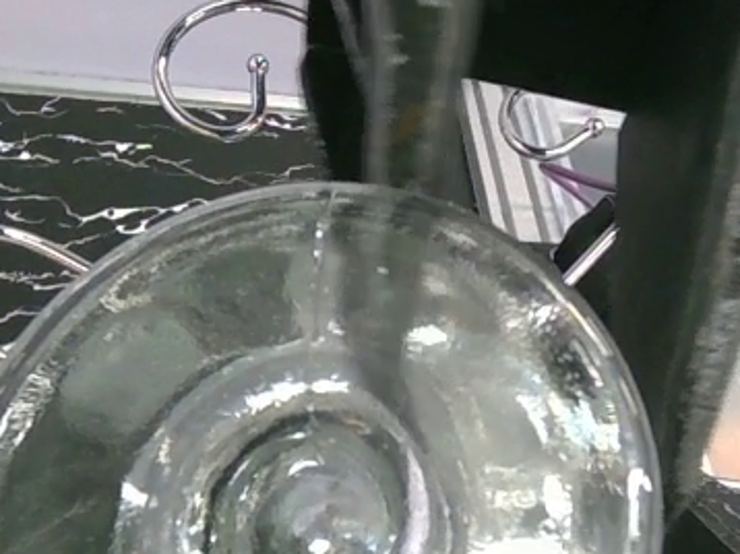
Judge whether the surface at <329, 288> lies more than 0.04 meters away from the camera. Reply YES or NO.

YES

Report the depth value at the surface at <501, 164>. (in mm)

approximately 720 millimeters

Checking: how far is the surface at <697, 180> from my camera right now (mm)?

approximately 85 millimeters

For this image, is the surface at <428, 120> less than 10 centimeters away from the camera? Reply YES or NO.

YES

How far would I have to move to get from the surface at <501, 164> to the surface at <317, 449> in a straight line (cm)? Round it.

approximately 67 centimeters

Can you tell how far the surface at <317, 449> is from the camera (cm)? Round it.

approximately 7 centimeters

